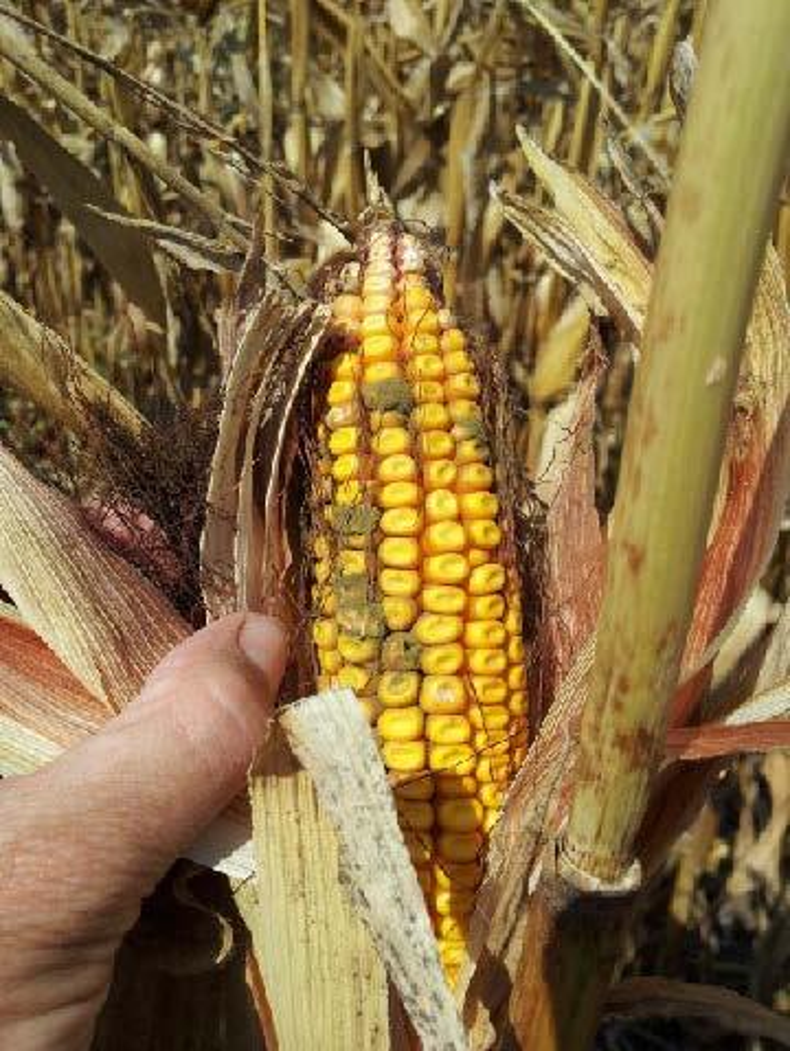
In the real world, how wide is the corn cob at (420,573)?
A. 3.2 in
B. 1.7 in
B. 1.7 in
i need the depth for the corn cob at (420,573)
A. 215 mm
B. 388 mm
B. 388 mm
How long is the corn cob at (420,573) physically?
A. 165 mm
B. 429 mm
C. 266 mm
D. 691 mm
A. 165 mm
